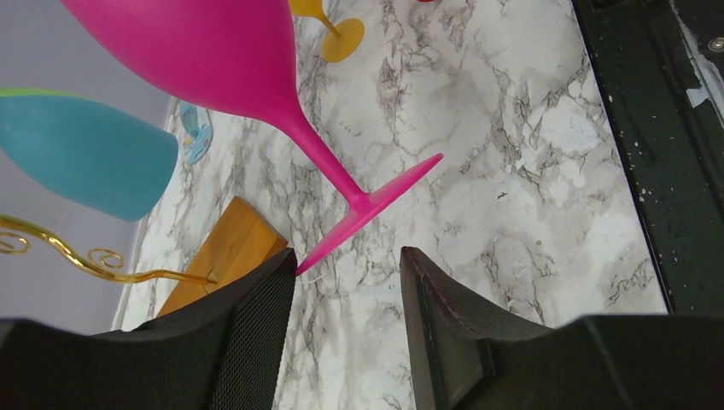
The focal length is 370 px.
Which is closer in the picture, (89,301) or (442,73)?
(442,73)

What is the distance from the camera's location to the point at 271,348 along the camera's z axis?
0.358 feet

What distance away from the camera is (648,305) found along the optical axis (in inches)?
9.80

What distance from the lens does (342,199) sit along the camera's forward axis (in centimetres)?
43.0

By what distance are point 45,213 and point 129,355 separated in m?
0.708

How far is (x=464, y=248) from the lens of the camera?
0.332 m

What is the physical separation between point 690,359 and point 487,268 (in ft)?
0.971

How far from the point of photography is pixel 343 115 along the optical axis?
18.75 inches

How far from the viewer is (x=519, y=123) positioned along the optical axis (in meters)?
0.344

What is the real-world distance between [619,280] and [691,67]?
17.6 cm

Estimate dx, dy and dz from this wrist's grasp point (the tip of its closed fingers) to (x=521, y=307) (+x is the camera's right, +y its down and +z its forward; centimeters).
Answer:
(13.1, 5.9, 14.2)

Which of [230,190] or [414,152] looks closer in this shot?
[414,152]

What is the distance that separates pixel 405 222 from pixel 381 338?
0.115 metres

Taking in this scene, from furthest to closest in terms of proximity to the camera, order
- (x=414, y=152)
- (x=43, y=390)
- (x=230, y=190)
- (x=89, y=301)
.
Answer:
(x=89, y=301), (x=230, y=190), (x=414, y=152), (x=43, y=390)

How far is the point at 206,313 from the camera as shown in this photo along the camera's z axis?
0.265 feet

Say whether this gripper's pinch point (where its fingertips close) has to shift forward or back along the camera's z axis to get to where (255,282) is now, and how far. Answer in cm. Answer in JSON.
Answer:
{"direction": "back", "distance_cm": 4.5}

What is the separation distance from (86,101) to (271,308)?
0.267 meters

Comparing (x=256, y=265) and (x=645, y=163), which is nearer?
(x=645, y=163)

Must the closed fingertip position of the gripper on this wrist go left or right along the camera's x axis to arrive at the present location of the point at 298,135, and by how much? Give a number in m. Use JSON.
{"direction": "left", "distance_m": 0.021}

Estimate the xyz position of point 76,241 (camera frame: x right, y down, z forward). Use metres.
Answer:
(-0.477, 0.053, 0.602)

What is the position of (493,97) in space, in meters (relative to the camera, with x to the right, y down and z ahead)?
(0.128, -0.112, 0.368)

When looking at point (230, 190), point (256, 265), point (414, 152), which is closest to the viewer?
point (414, 152)

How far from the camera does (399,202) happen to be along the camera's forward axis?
0.386 meters

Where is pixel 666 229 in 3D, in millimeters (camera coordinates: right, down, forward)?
(213, 14, 258)

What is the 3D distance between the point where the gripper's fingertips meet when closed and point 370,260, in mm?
235

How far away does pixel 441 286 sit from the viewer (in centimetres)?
9.9

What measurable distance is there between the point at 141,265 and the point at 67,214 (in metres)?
0.138
